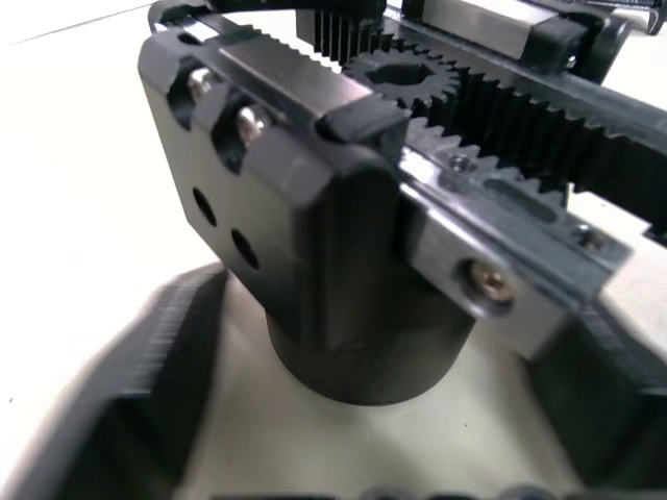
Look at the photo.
Q1. Depth to the spot at pixel (379, 74), please. In metres, please.
A1. Maybe 0.064 metres.

Q2. How far are the spot at pixel (537, 480) and the spot at pixel (379, 74) from each other? In metres, please.
A2. Estimated: 0.079 metres.

Q3. What's the depth to the spot at pixel (537, 480)? In metres, please.
A3. Its depth is about 0.077 metres.

Q4. Give me the depth of the spot at pixel (339, 15). In metres, please.
A4. Somewhere near 0.078 metres.

Q5. How far from the camera would you say the spot at pixel (413, 478) is? In metres, please.
A5. Roughly 0.077 metres from the viewpoint.

Q6. Where along the depth axis is the spot at pixel (4, 353), counting from the camera? In metres, please.
A6. The spot at pixel (4, 353) sits about 0.090 metres away.

Q7. Given 0.2 metres, is the spot at pixel (451, 428) nearer the camera than that? Write 1 for yes and 0 for no.
A7. 1

